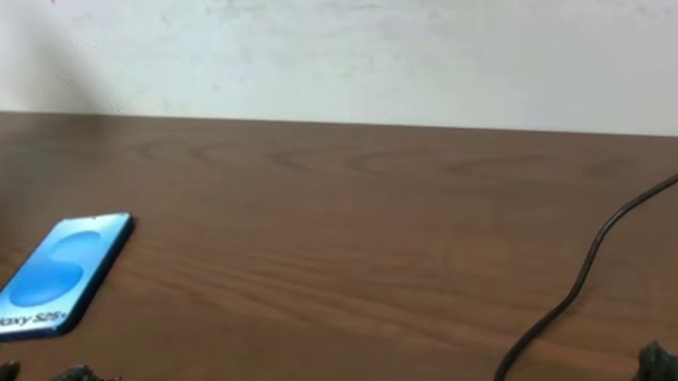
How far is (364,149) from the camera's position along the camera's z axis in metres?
0.589

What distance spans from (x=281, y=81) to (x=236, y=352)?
410 mm

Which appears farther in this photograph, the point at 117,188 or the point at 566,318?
the point at 117,188

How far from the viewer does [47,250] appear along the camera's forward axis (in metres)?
0.456

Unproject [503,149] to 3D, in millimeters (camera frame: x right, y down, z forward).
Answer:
(174, -43, 555)

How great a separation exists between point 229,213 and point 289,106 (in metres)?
0.227

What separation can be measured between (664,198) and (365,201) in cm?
25.8

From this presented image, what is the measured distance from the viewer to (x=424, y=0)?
564 millimetres

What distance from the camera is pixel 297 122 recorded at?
687mm

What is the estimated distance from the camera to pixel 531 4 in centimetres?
52.9

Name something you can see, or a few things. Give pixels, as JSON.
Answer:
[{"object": "cable", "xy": [553, 312]}]

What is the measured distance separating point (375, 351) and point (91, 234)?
290 mm

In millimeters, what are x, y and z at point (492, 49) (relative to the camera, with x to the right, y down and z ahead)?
(163, -150, 563)

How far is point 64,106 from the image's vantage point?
0.821 meters

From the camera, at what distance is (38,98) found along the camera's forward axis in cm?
83.1

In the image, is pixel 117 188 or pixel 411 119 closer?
pixel 117 188

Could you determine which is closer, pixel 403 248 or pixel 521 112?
pixel 403 248

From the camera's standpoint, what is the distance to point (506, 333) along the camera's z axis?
325mm
